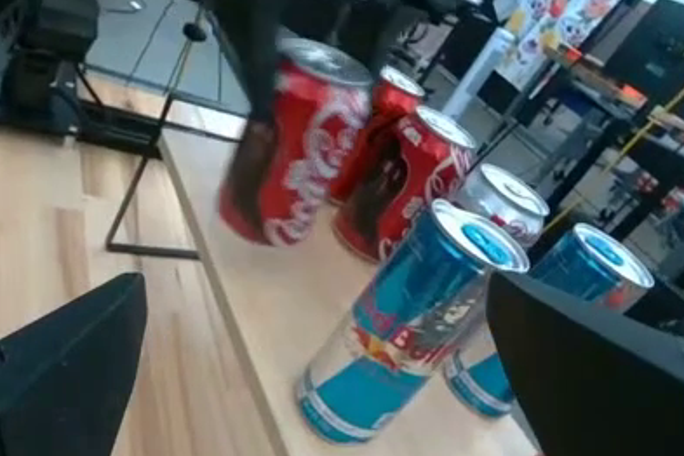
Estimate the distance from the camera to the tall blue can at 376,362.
Approximately 27 centimetres.
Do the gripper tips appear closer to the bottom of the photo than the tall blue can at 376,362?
No.
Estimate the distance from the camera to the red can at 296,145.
Approximately 32 centimetres.
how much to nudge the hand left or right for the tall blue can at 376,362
It's 4 centimetres to the right.
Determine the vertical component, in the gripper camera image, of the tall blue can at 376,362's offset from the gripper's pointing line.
Looks like 12 centimetres down.
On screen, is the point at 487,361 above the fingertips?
No.
